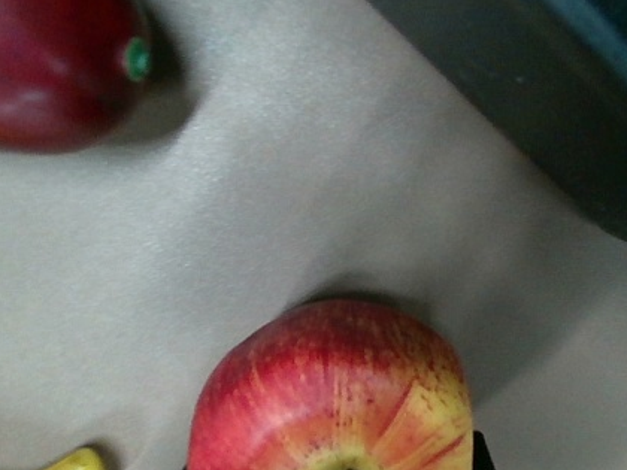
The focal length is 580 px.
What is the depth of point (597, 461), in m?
0.188
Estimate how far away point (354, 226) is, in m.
0.170
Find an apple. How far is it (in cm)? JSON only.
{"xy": [332, 451], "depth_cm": 11.4}
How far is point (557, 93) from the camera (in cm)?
9.4
